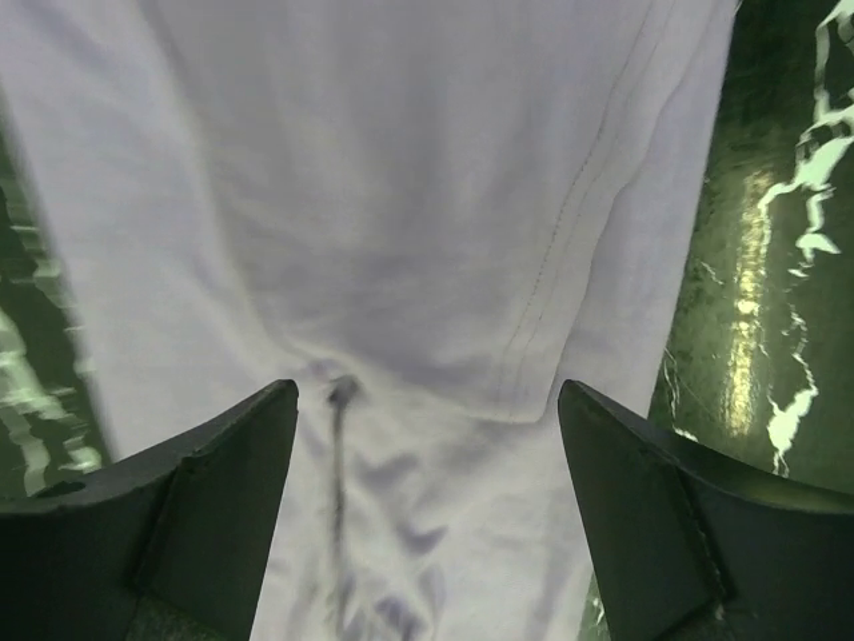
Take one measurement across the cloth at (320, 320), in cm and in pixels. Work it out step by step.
True span ≈ 22.9 cm
Edges: (80, 320), (670, 320)
Span in pixels = 670 − 80 = 590 px
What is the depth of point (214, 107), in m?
0.174
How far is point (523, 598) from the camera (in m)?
0.238
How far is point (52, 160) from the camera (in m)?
0.185
